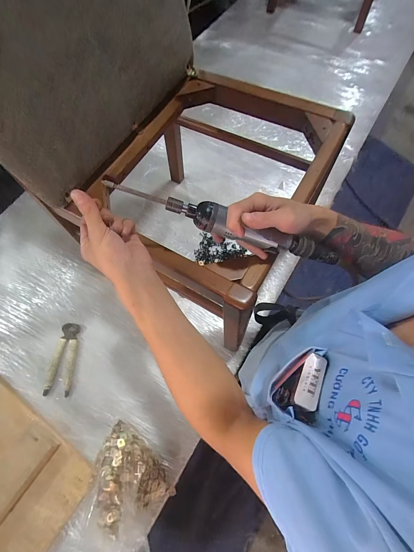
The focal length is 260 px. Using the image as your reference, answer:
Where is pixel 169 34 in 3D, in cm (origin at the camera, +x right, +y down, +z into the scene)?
(-6.5, -42.1, 44.7)

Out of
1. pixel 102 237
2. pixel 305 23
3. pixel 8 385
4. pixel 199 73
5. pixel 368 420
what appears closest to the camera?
pixel 368 420

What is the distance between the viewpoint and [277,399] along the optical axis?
274 millimetres

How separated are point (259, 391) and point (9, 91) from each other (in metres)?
0.543

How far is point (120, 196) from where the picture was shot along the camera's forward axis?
85.6 cm

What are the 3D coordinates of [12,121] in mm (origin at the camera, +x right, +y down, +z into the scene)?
(-247, -195, 325)

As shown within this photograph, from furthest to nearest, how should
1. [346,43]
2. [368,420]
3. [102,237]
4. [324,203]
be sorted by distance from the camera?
[346,43] → [324,203] → [102,237] → [368,420]

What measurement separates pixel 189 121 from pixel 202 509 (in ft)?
5.351

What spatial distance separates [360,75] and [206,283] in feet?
4.751

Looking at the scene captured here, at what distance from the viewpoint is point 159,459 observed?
2.123 ft

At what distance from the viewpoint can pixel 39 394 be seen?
71.0 cm

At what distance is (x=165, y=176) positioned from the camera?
39.74 inches

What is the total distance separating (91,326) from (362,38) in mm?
1776

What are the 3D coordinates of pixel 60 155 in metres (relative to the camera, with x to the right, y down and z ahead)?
(-0.222, -0.182, 0.387)

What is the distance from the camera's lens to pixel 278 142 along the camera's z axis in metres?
0.995

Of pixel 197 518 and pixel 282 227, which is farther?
pixel 197 518

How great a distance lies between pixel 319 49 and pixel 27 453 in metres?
1.843

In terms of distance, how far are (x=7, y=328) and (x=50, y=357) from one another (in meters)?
0.167

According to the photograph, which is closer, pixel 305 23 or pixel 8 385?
pixel 8 385

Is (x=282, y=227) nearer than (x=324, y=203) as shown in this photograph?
Yes

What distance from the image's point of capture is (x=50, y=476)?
63.5cm

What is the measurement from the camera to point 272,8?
1291mm

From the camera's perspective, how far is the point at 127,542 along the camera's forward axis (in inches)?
22.59
